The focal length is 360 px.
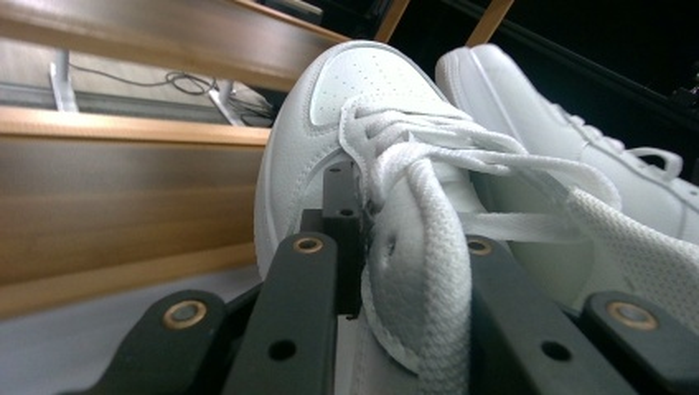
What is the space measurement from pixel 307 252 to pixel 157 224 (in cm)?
30.8

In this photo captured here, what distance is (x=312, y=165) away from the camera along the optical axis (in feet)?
0.466

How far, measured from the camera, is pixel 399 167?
10.0 cm

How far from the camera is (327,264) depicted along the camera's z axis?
0.071 meters

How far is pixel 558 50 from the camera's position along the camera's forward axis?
106.6 cm

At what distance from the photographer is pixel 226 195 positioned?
0.411 m

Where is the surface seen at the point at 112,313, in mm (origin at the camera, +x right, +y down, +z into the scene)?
(-169, 84, 254)

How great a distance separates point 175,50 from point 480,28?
0.350 m

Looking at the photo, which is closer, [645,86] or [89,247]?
[89,247]

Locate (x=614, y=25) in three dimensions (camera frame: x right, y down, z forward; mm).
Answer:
(741, -477, 984)

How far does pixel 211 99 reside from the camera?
82.92 inches

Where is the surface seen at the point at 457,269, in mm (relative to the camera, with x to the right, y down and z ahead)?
(22, 14, 70)

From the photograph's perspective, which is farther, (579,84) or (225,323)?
(579,84)

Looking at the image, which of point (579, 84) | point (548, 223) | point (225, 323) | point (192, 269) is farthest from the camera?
point (579, 84)

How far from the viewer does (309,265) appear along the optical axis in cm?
7.1

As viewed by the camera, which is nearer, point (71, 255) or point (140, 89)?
point (71, 255)

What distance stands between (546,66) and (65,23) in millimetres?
1238

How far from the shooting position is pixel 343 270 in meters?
0.086

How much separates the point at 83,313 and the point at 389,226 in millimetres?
261

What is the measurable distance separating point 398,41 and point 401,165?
1543 millimetres

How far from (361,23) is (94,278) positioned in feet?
4.915

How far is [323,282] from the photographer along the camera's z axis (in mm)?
65

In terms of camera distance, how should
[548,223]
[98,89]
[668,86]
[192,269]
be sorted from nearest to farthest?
[548,223] → [192,269] → [668,86] → [98,89]
